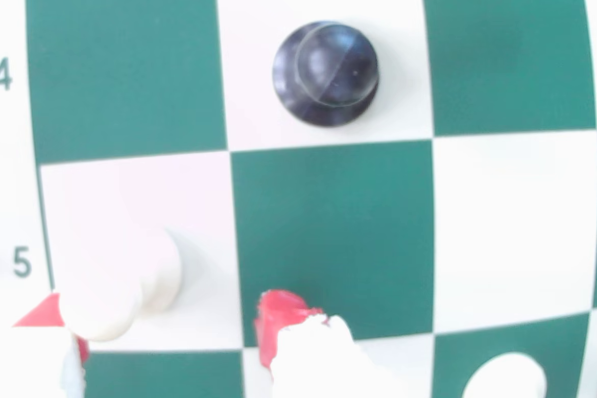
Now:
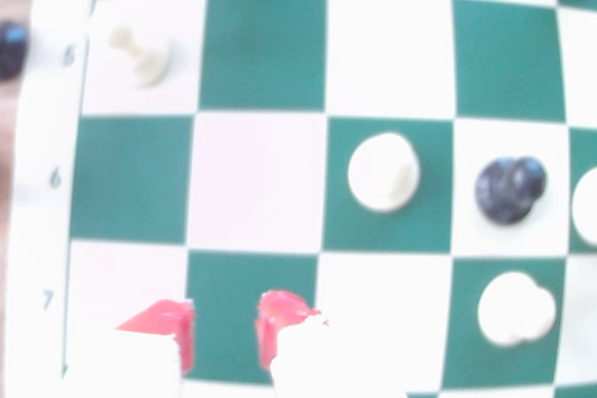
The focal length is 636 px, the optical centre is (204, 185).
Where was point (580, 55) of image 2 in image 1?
out of view
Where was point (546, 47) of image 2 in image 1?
out of view
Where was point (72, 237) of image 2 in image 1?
out of view
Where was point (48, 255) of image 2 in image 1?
out of view
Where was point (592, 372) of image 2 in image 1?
out of view
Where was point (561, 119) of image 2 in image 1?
out of view
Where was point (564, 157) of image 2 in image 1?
out of view
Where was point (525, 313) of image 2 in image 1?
out of view
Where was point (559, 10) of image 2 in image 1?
out of view
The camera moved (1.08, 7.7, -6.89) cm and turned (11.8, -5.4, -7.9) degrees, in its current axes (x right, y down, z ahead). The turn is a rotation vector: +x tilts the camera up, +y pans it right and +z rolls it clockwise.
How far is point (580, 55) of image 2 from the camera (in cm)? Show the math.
Match in image 1: out of view, so can't triangulate
Estimated depth ≈ 15.3 cm
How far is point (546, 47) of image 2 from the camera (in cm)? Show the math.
Match in image 1: out of view, so can't triangulate
Estimated depth ≈ 15.6 cm
